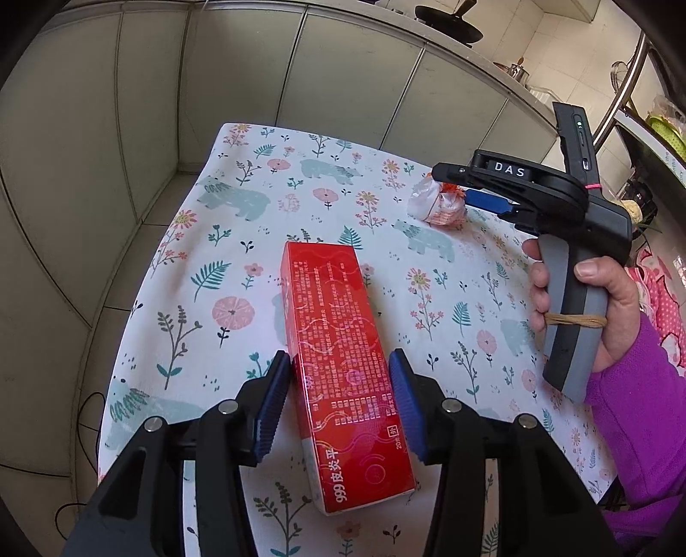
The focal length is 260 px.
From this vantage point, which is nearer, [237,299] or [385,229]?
[237,299]

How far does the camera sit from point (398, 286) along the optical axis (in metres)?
0.185

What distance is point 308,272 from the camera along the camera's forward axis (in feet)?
0.440

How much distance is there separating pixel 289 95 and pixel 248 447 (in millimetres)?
943

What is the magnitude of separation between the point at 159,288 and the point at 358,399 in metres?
0.119

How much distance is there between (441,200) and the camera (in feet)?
0.726

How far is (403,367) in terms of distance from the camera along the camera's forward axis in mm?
103

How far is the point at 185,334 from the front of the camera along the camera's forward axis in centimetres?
11.7

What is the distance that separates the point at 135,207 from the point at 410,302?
831 millimetres

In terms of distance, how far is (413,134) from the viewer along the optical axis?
2.756 ft

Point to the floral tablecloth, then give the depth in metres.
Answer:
(240, 274), 0.150 metres

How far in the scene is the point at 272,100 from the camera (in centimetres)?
69.3

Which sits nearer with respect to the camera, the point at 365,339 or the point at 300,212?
the point at 365,339

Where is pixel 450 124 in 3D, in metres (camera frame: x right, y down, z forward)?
(0.416, -0.634, 0.794)

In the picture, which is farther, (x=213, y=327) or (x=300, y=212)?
(x=300, y=212)

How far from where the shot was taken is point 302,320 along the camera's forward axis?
0.118 metres

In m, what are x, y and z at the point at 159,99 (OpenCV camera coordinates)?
(-0.543, -0.576, 0.487)

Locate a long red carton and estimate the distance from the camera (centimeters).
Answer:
[339, 364], 11.0 centimeters

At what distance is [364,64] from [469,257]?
0.790 meters
